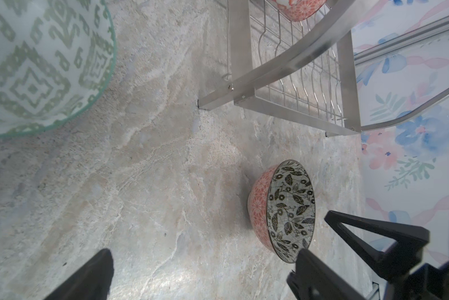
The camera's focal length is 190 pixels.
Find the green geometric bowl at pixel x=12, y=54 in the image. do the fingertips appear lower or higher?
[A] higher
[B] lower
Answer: B
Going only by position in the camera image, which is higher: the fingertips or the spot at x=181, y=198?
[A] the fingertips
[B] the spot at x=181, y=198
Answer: B
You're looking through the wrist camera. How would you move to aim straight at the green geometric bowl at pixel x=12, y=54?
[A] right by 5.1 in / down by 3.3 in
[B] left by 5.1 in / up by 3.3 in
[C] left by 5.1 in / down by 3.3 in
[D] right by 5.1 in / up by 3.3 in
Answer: B
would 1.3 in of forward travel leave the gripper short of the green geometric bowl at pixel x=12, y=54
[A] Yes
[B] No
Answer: A
